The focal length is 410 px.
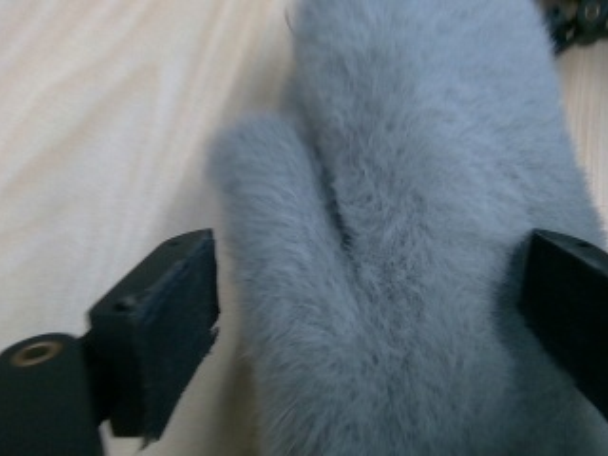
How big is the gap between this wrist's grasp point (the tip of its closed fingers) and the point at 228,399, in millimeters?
62

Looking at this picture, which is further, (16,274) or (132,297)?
(16,274)

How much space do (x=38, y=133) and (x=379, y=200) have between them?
0.12 meters

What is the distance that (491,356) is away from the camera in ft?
0.28

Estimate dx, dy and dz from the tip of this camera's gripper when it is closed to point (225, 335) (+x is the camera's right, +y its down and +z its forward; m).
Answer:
(-0.043, 0.026, 0.020)

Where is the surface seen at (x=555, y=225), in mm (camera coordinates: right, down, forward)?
(60, -1, 94)

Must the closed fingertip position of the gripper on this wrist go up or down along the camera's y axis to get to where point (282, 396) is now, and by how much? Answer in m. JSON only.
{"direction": "down", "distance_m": 0.027}

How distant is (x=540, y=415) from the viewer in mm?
81

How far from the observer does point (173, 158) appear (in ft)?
0.50

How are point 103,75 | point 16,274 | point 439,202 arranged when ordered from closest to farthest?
point 439,202
point 16,274
point 103,75

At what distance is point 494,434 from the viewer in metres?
0.08

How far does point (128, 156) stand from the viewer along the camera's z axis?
15.0 cm

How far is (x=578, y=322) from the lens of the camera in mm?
77

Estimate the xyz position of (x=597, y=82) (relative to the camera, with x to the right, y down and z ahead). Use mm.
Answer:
(150, -74, 199)

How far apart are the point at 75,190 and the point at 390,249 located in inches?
4.34

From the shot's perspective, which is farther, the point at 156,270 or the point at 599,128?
the point at 599,128

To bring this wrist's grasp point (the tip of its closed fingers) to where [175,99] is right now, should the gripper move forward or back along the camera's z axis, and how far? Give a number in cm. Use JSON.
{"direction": "forward", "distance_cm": 4.9}

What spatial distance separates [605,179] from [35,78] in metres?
0.24

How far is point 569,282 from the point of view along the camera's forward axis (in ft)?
0.26

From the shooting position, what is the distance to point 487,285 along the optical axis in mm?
89

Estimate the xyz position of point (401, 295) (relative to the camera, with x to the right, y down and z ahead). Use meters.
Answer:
(0.021, 0.015, 0.088)

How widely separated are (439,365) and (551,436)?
0.087 ft

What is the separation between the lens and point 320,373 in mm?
84

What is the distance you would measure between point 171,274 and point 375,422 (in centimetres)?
4.9

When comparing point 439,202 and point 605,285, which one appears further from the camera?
point 439,202

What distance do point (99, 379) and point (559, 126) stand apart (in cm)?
11.9

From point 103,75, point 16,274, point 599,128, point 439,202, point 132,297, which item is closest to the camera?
point 132,297
